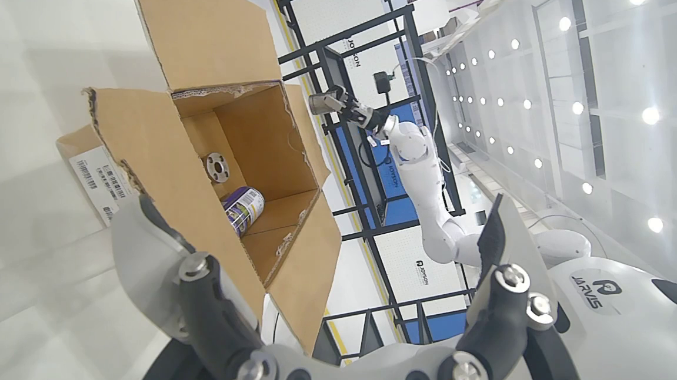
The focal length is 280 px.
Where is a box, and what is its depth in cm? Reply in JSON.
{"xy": [223, 37], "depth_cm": 34.6}
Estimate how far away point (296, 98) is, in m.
0.600
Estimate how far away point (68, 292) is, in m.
0.259
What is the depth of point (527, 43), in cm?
470.5
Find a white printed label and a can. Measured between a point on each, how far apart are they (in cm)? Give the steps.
White printed label: at (106, 185), depth ≈ 29.3 cm
Can: at (244, 205), depth ≈ 47.9 cm
Offset across the image ≈ 8.6 cm
Depth offset = 47.9 - 29.3 = 18.6 cm
Total distance = √(offset across the image² + depth offset²) = √(8.6² + 18.6²) = 20.5 cm
